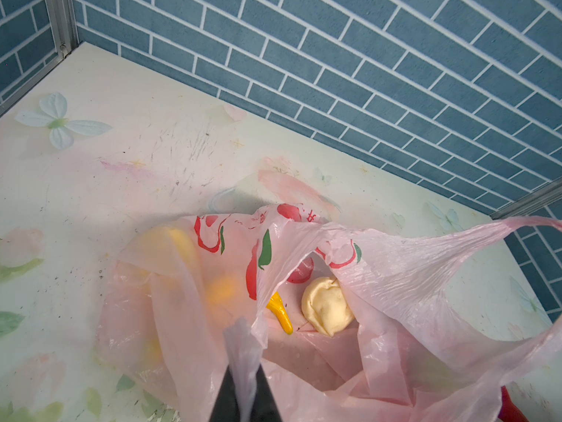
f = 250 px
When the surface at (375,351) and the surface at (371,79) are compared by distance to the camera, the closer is the surface at (375,351).
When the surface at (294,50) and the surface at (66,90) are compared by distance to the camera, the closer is the surface at (66,90).
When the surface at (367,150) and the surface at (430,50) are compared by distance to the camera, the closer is the surface at (430,50).
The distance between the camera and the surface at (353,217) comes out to 0.53 meters.
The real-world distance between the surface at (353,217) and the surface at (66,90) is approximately 0.56 meters.
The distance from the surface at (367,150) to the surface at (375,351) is 0.52 meters.
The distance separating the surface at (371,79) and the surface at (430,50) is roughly 0.10 meters.
